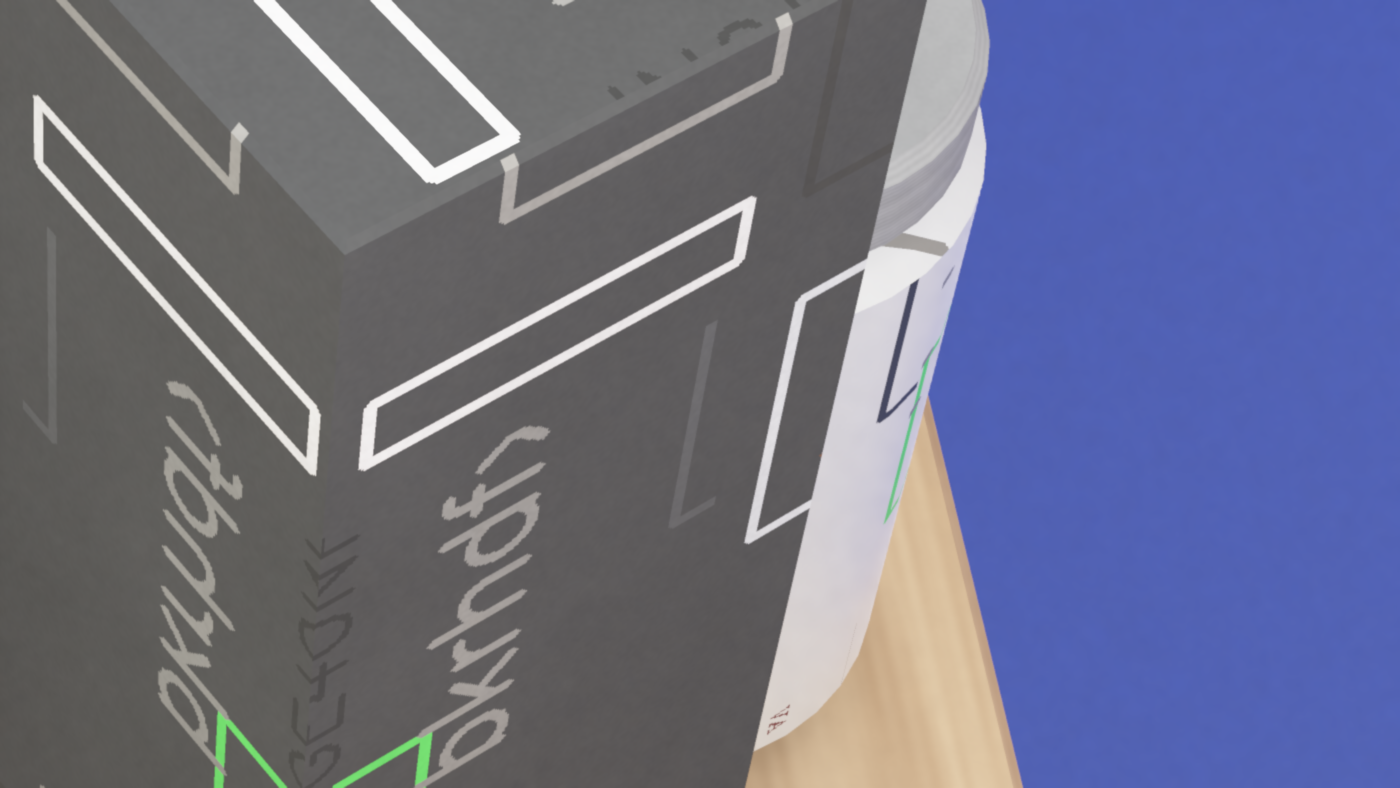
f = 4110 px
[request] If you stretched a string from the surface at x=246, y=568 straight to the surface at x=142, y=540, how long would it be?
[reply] They're about 0.9in apart.
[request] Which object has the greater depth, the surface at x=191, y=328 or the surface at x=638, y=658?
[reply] The surface at x=638, y=658, by depth.
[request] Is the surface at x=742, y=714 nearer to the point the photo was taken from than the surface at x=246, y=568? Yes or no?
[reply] No
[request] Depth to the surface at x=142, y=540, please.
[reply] Looks like 16.4in.
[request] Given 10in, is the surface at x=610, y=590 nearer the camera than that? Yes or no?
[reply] No
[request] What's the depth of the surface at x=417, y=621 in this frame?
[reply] 15.9in.
